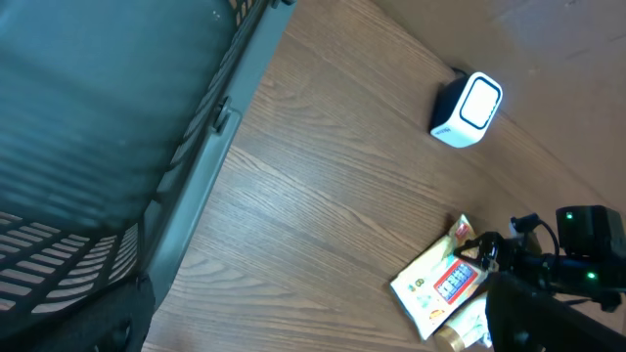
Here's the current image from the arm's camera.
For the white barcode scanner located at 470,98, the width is 11.1 cm.
